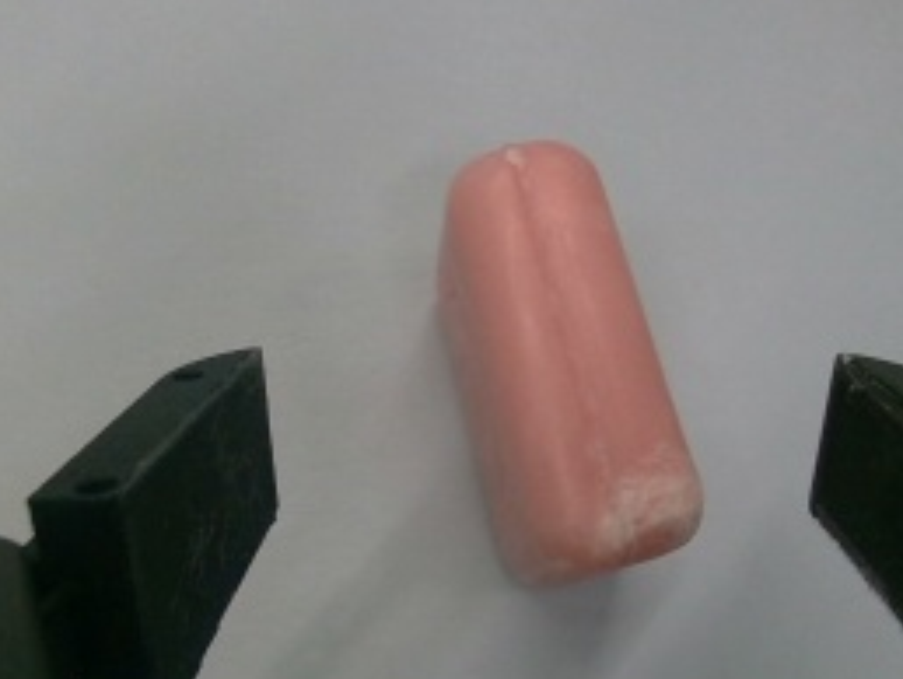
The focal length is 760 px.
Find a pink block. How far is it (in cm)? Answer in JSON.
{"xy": [593, 488], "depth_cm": 12.1}
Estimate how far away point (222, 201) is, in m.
0.186
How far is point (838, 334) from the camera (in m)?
0.196
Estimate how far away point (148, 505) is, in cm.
7.5
